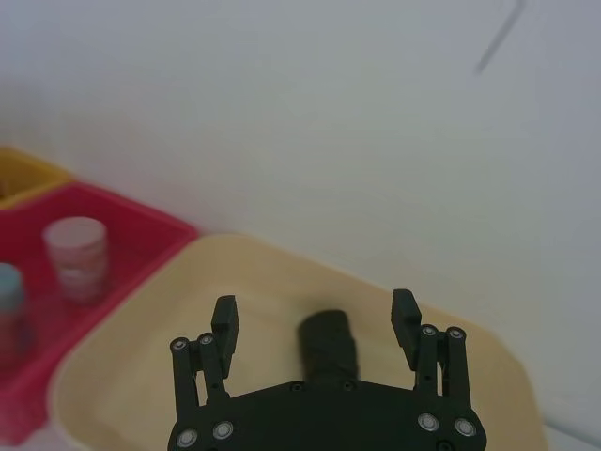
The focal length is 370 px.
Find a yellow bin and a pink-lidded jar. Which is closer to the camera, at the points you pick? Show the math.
Yellow bin: pixel (25, 176), depth ≈ 45.3 cm
Pink-lidded jar: pixel (76, 240), depth ≈ 33.9 cm
Compare the depths: 33.9 < 45.3
Answer: pink-lidded jar
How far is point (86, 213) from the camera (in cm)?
44.4
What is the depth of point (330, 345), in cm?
35.7
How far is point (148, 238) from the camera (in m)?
0.432
